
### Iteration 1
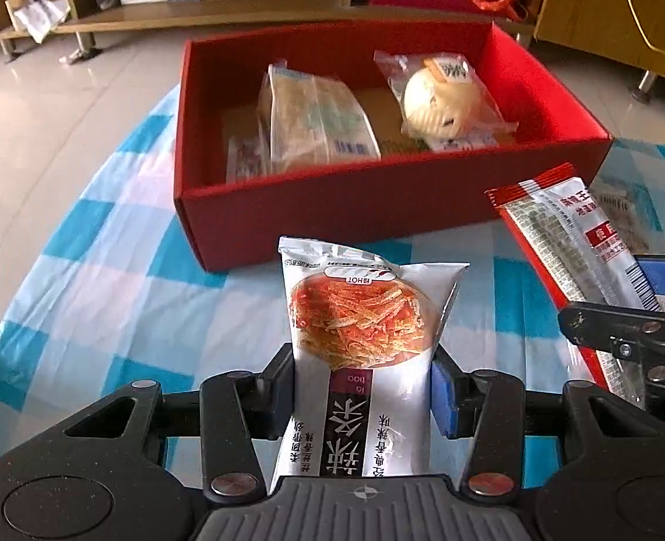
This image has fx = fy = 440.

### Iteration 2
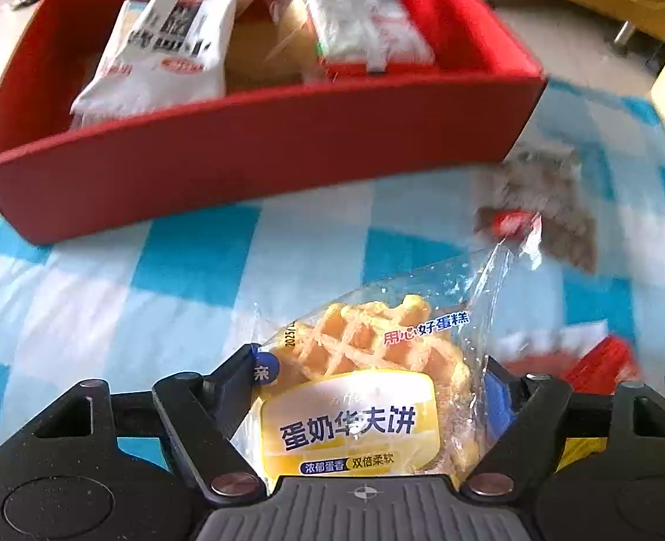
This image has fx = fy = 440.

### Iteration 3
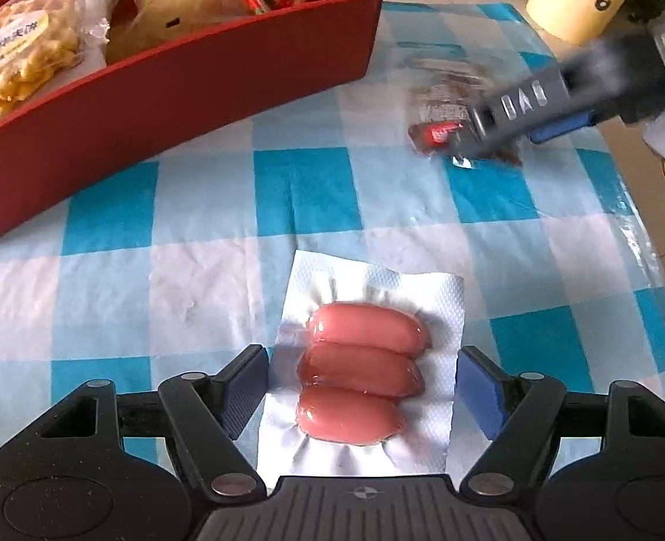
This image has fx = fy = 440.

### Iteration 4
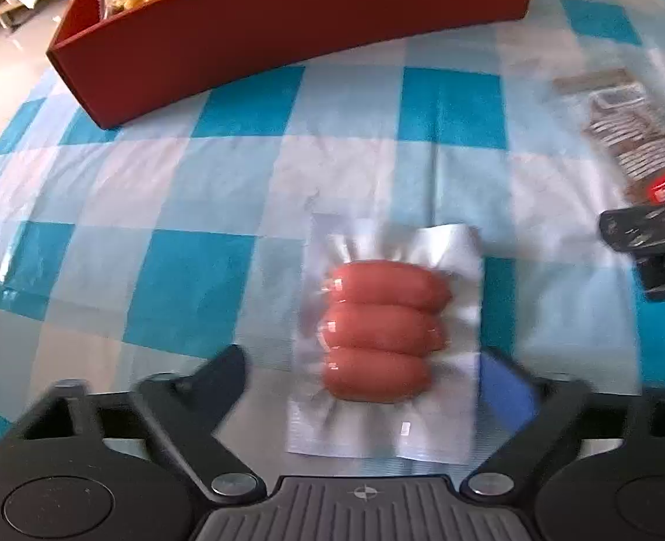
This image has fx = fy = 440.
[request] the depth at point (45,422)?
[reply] 0.076 m.
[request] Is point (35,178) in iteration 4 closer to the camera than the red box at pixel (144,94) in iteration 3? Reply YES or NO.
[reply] NO.
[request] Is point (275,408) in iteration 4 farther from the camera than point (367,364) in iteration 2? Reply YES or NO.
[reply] YES.
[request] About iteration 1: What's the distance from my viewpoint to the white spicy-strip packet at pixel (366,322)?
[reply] 0.139 m.
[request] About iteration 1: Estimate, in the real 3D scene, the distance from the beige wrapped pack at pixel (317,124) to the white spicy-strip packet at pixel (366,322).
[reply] 0.175 m.
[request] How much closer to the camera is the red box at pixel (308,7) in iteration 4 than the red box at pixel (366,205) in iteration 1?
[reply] 0.045 m.
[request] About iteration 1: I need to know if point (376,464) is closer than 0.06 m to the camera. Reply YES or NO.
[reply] NO.
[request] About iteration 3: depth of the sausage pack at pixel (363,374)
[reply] 0.139 m.
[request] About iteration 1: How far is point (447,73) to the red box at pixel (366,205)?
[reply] 0.132 m.
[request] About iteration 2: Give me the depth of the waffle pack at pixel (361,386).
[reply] 0.121 m.
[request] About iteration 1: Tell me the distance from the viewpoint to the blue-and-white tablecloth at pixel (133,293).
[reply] 0.256 m.
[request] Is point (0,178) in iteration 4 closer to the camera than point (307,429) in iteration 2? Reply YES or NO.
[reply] NO.
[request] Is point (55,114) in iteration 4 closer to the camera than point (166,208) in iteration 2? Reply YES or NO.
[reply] NO.
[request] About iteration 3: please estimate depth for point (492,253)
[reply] 0.227 m.
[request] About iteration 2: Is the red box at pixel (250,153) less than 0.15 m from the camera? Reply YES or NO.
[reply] NO.
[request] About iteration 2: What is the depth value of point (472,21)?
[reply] 0.229 m.
